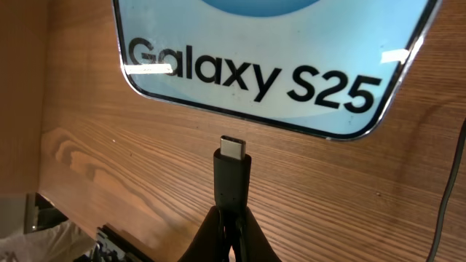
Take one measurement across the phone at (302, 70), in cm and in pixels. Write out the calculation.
Real size: about 7.1 cm
Edge pixels: (122, 70), (407, 70)
Size in pixels = 407 - 122 = 285 px
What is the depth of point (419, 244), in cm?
23.4
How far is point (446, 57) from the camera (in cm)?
22.1
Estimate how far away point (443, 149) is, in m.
0.223
